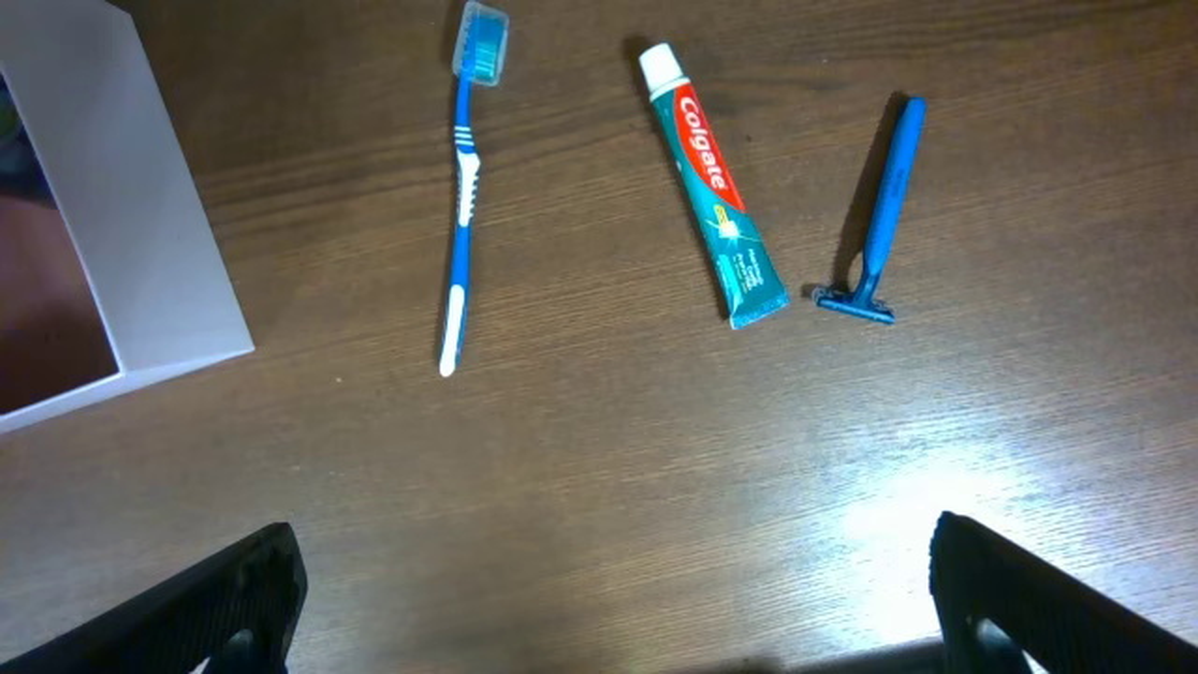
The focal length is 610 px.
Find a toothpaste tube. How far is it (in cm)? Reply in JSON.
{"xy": [755, 296], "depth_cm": 31.6}
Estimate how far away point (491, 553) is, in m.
0.344
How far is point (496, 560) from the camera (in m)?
0.345
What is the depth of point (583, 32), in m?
0.317
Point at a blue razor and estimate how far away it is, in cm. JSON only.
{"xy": [854, 302], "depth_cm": 31.4}
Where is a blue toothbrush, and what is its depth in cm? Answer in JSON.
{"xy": [480, 49], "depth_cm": 30.8}
